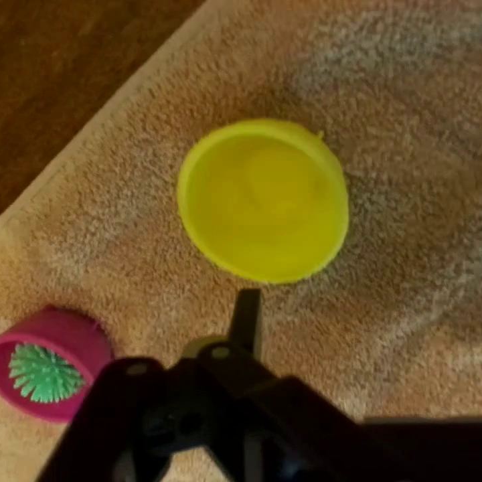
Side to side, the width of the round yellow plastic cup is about 6 cm.
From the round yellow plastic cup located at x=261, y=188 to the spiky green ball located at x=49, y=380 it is 15 cm.
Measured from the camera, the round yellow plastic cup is 19 cm away.
